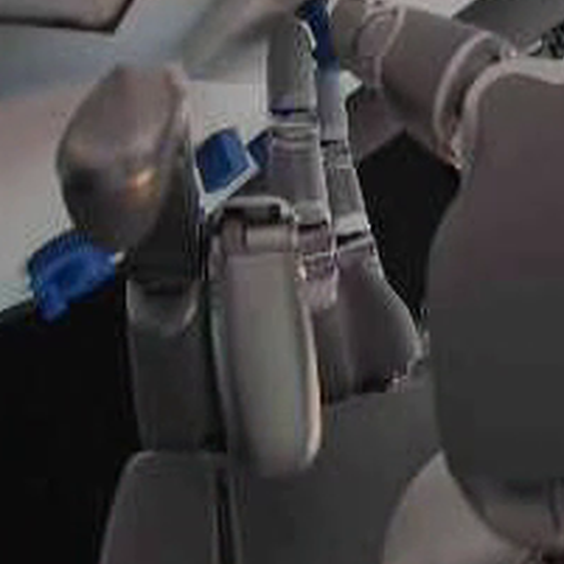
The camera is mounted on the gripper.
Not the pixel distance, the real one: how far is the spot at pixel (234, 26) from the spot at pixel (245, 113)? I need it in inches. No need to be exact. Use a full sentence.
The spot at pixel (234, 26) and the spot at pixel (245, 113) sit about 3 inches from each other.

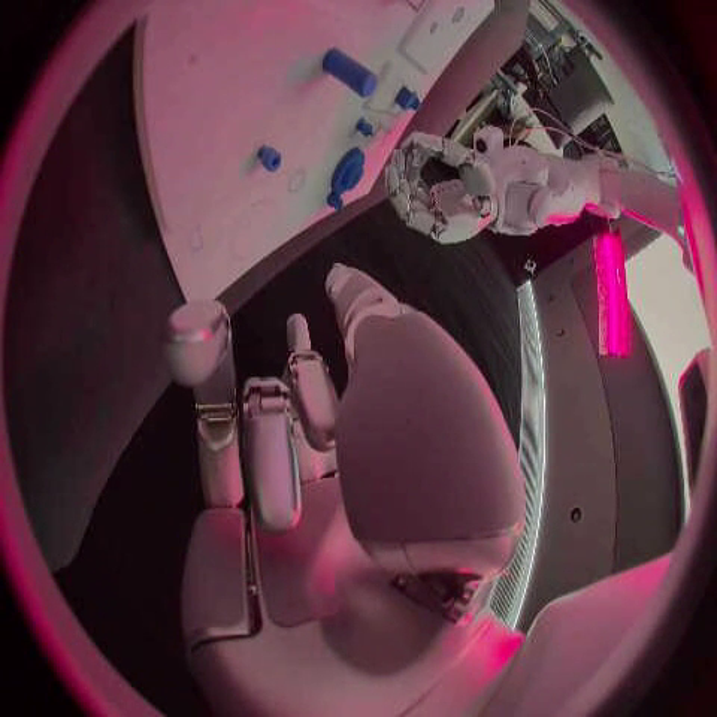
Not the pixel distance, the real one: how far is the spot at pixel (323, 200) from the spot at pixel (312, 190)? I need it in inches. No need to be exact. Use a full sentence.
The spot at pixel (323, 200) and the spot at pixel (312, 190) sit about 2 inches from each other.

